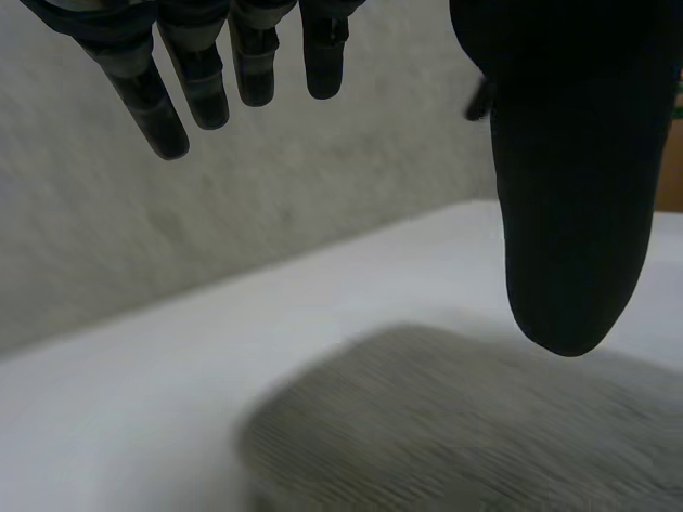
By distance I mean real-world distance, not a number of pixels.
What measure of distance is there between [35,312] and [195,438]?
0.33 meters

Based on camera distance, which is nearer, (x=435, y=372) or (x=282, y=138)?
(x=435, y=372)

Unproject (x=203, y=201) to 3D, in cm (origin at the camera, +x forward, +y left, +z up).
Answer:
(61.1, 19.8, 7.8)

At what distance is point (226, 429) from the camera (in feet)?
1.10

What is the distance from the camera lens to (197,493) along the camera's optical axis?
0.28 meters

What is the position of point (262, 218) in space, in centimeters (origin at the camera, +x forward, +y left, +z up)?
(66.7, 12.3, 5.9)

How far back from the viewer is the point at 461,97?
0.87m

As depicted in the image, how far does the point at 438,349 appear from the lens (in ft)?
1.24

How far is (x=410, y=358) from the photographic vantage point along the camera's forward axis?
0.37 meters

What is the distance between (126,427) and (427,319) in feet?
0.98

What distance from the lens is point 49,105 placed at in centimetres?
49.2

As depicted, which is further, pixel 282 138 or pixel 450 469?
pixel 282 138

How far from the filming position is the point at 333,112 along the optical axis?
2.321 feet

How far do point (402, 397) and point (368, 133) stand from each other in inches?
21.28

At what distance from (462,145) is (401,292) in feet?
1.66

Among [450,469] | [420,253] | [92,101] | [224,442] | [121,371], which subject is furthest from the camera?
[420,253]

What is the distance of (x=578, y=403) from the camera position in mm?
282

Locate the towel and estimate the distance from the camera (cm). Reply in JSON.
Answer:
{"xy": [471, 431], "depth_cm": 27.5}
